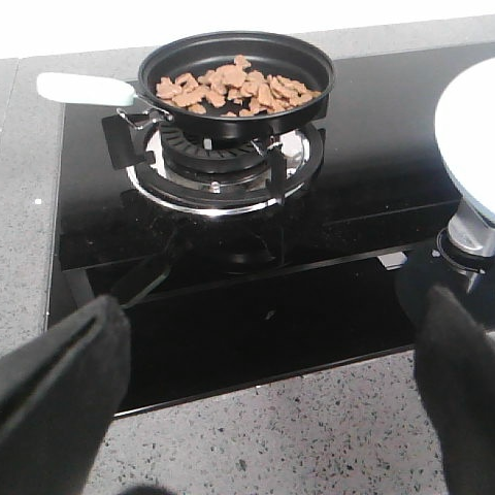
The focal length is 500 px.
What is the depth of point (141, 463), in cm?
27.9
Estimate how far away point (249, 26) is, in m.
0.687
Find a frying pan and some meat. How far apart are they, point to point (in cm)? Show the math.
Frying pan: pixel (290, 57), depth ~ 47.9 cm
Meat: pixel (269, 93), depth ~ 42.5 cm
Difference in the image plane ~ 5.1 cm
Depth difference = 47.9 - 42.5 = 5.4 cm
Total distance = sqrt(difference in the image plane**2 + depth difference**2) = sqrt(5.1**2 + 5.4**2) = 7.4 cm
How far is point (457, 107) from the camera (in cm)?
35.1
